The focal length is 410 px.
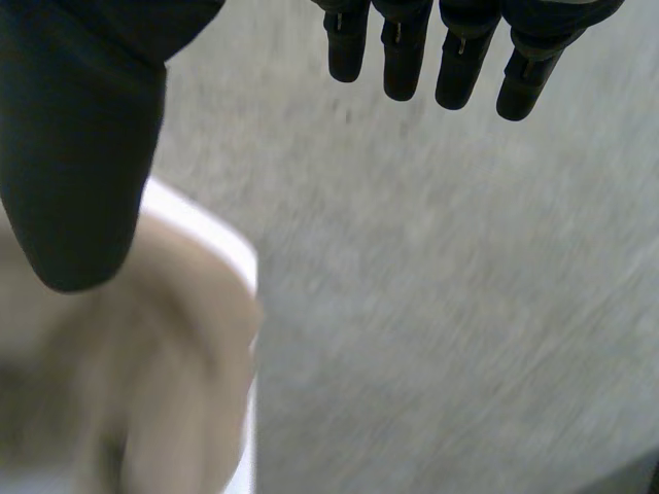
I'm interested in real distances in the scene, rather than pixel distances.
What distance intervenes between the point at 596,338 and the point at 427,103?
1.735 ft

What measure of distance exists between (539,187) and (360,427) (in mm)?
497

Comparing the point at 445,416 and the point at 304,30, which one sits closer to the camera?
the point at 304,30

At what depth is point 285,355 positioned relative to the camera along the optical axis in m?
0.638

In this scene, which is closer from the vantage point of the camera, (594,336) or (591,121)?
(591,121)

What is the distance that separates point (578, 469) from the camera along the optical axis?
33.54 inches

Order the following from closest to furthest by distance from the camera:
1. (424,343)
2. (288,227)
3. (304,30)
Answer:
(304,30) < (288,227) < (424,343)

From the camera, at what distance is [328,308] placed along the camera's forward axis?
614 millimetres

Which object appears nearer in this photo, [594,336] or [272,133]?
[272,133]

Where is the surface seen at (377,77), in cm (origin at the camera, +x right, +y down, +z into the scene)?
(6.3, -20.5, 49.9)

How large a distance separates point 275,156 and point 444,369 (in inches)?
18.01

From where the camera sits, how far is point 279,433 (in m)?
0.701

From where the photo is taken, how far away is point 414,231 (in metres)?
0.585

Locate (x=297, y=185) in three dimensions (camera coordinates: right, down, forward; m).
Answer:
(-0.038, -0.076, 0.536)

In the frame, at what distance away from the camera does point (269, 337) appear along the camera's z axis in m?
0.620

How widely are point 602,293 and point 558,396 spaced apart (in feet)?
0.726

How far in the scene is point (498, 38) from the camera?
499 millimetres

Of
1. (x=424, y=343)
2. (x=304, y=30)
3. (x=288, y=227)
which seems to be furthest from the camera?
(x=424, y=343)

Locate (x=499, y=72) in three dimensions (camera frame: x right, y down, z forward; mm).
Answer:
(223, -219, 516)

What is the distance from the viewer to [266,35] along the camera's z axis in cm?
46.4

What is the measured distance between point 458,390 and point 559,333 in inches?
7.86

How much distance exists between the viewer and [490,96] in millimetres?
527

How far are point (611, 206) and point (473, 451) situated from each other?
0.516 metres
